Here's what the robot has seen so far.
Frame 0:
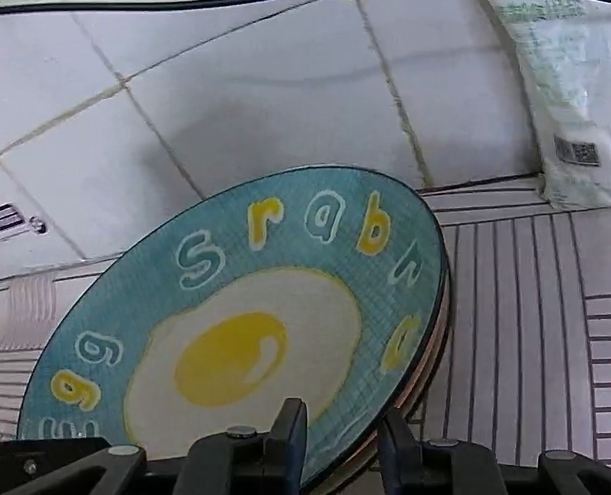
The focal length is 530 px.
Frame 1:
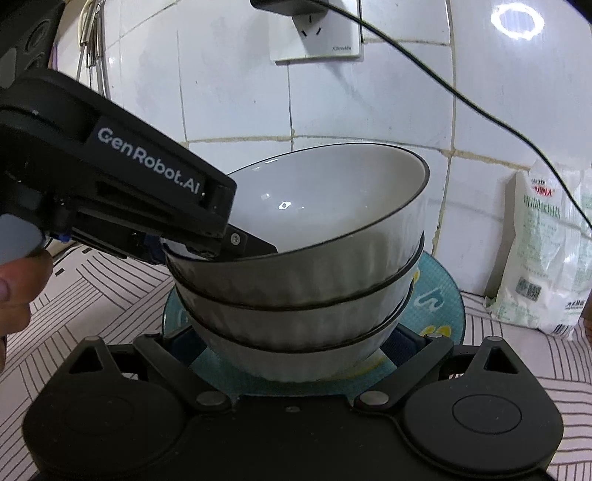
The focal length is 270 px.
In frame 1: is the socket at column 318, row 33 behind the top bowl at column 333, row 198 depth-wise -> yes
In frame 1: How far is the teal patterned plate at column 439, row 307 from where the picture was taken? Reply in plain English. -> About 6.4 inches.
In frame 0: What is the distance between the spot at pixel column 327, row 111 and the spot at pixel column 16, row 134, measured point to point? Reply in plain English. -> Looks like 9.1 inches.
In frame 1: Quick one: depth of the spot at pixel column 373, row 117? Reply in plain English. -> Around 8.7 inches.
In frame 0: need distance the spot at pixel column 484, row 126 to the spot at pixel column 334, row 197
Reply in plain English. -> They're about 4.2 inches apart.
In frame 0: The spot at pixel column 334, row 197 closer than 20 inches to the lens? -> yes
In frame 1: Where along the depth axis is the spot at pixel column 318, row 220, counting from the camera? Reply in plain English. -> Roughly 6.3 inches.
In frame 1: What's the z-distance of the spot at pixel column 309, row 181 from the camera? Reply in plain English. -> 6.3 inches.
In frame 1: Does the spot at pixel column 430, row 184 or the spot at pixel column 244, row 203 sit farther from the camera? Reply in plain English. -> That's the spot at pixel column 430, row 184.
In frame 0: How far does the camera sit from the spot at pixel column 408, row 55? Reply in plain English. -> Roughly 10.2 inches.
